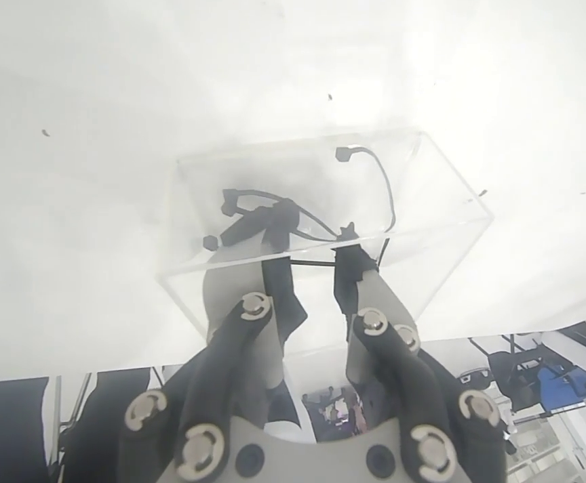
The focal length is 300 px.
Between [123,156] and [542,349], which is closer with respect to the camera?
[123,156]

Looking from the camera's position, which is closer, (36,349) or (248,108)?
(248,108)

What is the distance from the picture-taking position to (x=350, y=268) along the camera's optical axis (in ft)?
0.382

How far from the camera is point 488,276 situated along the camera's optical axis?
0.771ft

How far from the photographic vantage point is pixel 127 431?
0.071 meters

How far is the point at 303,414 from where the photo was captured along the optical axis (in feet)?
1.919

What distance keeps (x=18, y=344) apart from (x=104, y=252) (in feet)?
0.308

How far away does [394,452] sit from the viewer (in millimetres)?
60

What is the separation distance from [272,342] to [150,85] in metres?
0.079

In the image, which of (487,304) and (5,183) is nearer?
(5,183)

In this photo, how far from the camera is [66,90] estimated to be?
0.081 m

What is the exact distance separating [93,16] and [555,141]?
0.168m

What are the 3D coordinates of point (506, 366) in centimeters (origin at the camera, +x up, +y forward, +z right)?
(-126.2, 283.7, 216.7)

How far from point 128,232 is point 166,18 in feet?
0.254

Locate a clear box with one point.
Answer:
(445, 243)

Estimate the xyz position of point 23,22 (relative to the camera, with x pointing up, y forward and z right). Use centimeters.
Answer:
(4.6, 7.0, -5.6)

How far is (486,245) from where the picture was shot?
19.1 cm

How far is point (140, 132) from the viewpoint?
9.2 cm
